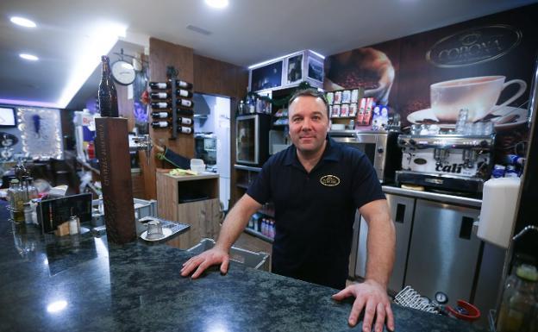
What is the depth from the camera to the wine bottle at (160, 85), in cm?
312.7
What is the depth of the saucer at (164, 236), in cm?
107.2
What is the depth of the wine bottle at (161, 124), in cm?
317.9
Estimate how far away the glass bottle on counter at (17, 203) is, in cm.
126.2
